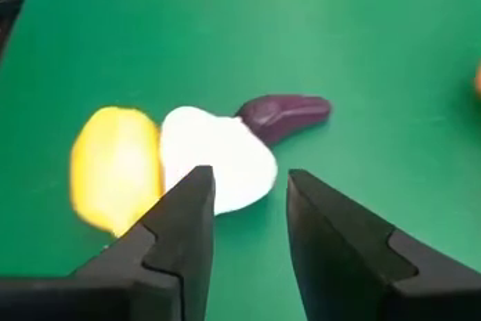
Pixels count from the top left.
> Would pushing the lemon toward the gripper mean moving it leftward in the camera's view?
no
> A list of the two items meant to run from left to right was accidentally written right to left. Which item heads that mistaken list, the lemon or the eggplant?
the eggplant
